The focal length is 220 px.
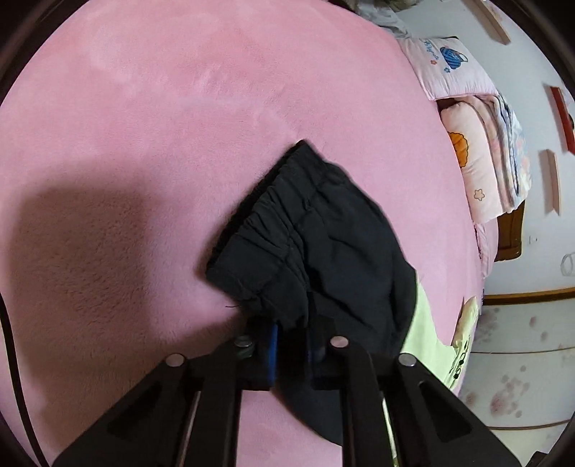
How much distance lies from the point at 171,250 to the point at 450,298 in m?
0.552

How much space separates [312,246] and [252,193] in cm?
4.5

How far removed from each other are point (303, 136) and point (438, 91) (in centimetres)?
89.3

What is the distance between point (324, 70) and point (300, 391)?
283 millimetres

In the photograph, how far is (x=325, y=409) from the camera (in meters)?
0.118

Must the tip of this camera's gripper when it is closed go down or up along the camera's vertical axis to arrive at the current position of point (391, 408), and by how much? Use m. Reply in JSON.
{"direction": "down", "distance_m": 0.031}

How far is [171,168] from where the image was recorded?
93 mm

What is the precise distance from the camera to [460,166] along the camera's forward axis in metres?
0.744

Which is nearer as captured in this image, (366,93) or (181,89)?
(181,89)

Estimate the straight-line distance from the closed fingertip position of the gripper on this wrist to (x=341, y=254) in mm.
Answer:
45

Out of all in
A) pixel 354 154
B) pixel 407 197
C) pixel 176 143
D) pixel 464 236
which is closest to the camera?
pixel 176 143

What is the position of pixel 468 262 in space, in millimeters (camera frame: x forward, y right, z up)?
(643, 720, -79)

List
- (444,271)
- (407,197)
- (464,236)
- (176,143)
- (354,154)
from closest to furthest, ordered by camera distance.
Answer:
(176,143)
(354,154)
(407,197)
(444,271)
(464,236)

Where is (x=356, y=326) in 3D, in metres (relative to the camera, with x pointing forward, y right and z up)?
(0.137, 0.048, -0.057)

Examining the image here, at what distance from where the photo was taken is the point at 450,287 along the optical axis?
39.5 centimetres

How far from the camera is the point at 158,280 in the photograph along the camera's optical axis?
0.087 metres

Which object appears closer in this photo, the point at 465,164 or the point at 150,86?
the point at 150,86

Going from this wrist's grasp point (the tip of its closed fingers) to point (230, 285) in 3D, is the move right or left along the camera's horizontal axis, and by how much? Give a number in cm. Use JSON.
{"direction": "left", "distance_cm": 2.6}

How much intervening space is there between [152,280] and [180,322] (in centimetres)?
2.4

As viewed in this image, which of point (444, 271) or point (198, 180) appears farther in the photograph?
point (444, 271)

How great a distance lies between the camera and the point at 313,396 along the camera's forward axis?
4.50 inches

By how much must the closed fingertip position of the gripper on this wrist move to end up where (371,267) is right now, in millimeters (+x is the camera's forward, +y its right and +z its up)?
(18, 62, 17)

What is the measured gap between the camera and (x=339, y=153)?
17.1 centimetres

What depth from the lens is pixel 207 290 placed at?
0.329 feet

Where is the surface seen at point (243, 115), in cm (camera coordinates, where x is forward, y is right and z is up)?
(11.9, -2.7, 7.9)

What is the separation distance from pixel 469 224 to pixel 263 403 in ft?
3.606

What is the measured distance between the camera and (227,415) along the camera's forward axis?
48 mm
